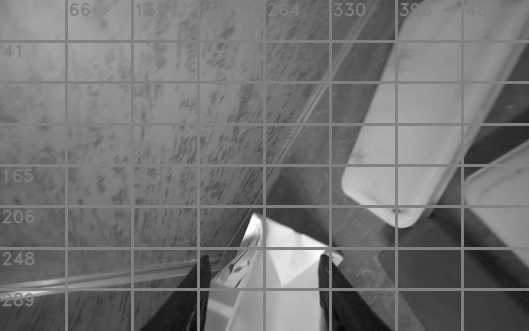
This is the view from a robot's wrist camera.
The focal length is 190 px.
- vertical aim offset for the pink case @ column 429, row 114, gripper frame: 4.6 cm up
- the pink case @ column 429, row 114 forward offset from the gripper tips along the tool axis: 11.7 cm
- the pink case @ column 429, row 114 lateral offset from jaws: 16.0 cm to the right
